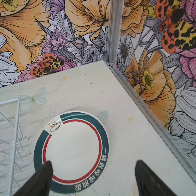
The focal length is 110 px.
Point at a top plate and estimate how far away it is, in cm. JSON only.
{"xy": [72, 149], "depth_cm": 28.0}
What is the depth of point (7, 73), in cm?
44.6
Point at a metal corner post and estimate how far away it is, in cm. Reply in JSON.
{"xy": [113, 33], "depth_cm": 46.6}
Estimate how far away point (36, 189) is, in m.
0.067
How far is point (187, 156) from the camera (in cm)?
31.9
